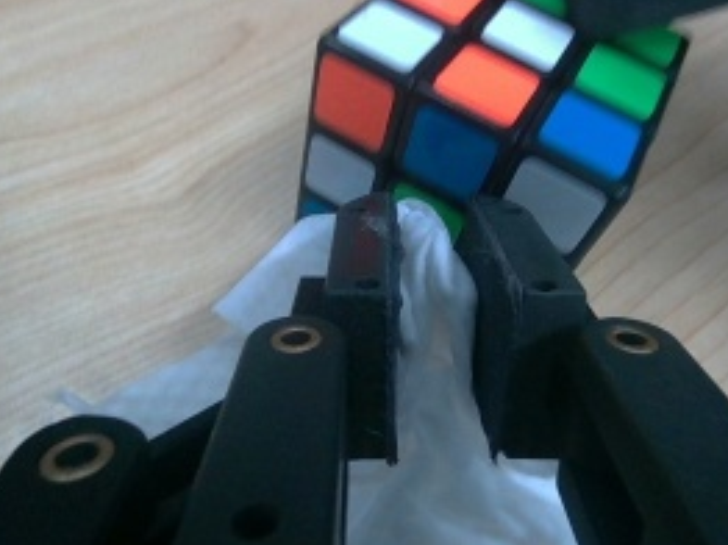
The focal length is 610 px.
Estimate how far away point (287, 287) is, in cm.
11.2
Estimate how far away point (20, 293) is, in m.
0.134
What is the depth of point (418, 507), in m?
0.093
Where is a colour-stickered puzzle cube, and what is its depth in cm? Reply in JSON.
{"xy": [476, 101], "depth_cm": 10.0}
